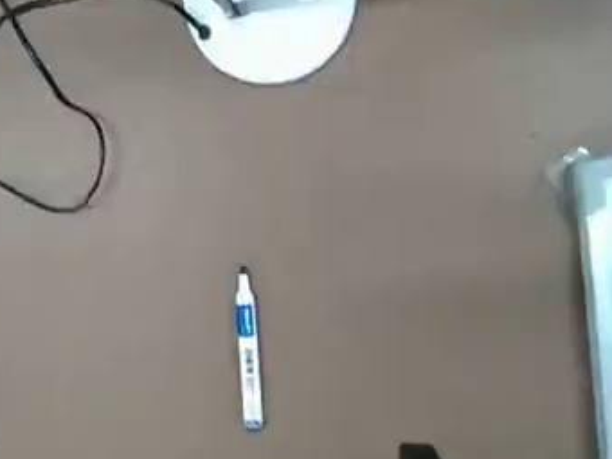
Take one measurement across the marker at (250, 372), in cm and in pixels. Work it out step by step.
Real size: about 13.7 cm
Edge pixels: (243, 267), (254, 430)
Size in the image = sqrt((254 - 243)^2 + (430 - 267)^2) = 163 px
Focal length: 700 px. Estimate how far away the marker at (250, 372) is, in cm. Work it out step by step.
Distance = focal length * real size / size in the image = 700 * 13.7 / 163 = 58.8 cm
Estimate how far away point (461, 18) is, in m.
0.56
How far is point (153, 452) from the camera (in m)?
0.60
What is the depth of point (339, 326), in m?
0.58
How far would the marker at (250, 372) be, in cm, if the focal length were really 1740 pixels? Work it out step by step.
Distance = focal length * real size / size in the image = 1740 * 13.7 / 163 = 146.2 cm
